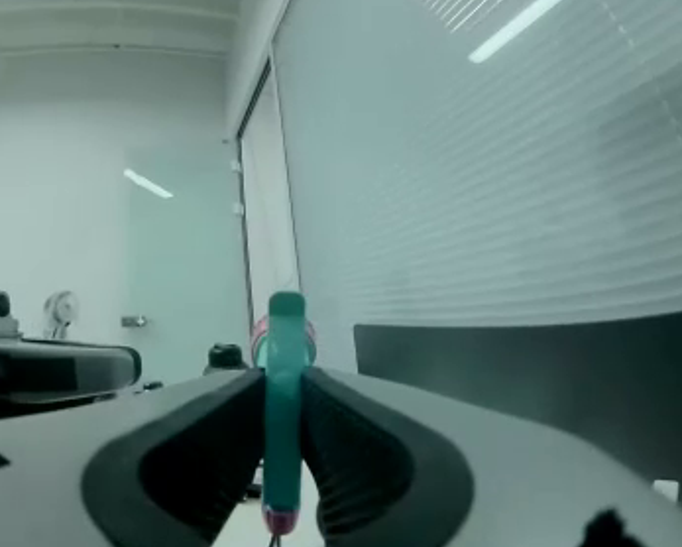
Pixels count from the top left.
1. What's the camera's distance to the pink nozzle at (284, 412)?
10.7 centimeters
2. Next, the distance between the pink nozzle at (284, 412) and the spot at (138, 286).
199.2 centimeters
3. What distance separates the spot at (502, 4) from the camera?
36.1 centimeters
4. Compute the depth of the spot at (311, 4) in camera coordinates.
84.1 centimeters
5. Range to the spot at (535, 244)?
42.5 centimeters
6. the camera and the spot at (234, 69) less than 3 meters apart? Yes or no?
Yes
